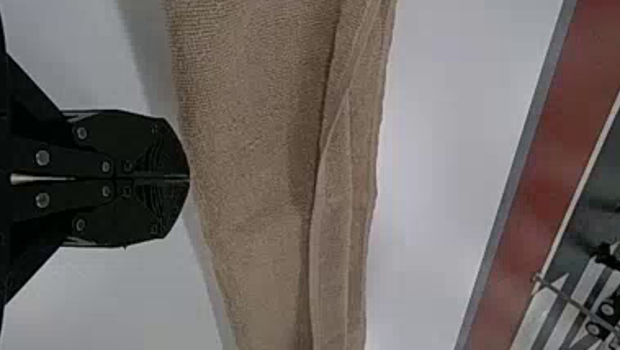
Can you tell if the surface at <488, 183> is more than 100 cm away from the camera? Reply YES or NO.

NO.

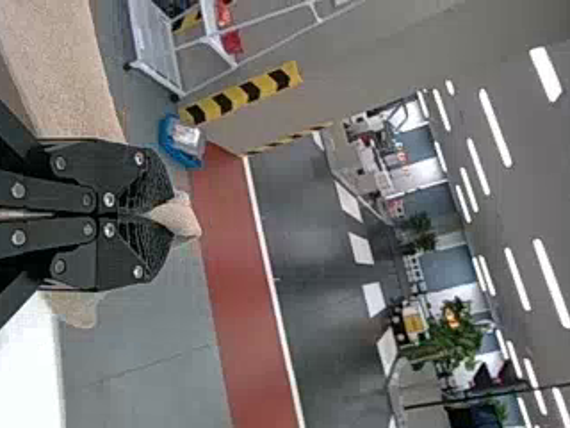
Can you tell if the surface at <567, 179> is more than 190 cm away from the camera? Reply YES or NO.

YES.

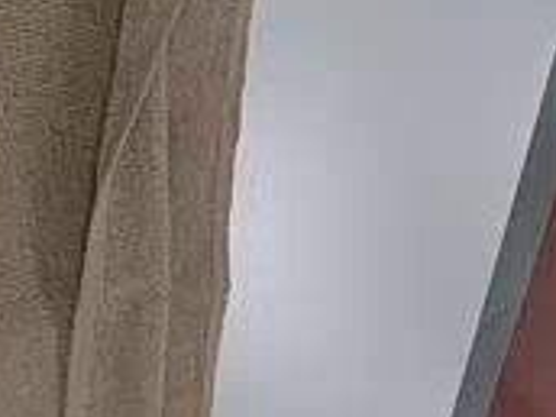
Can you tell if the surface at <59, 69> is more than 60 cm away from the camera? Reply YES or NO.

NO.

